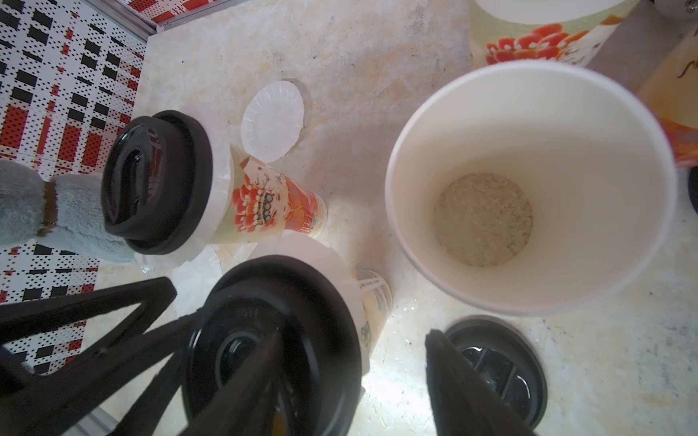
> whats the distance to the round black plastic lid @ column 493, row 347 from the gripper fingers
Report lengths in m. Number only.
0.177
> Estimate the distance between the fingertips and the paper plate @ column 272, row 118. Report lengths in m. Number only.
0.348
> Is moving up or moving down in the wrist cam view what aims the gripper at the cup @ column 546, row 124?
up
> Tell me the distance from the camera to the cup @ column 546, row 124. Report lengths in m. Number only.
0.109
